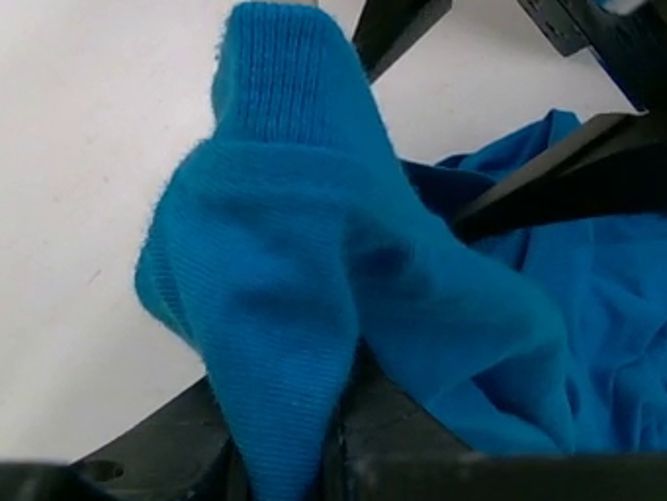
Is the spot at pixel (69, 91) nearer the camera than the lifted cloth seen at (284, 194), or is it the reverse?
the lifted cloth seen at (284, 194)
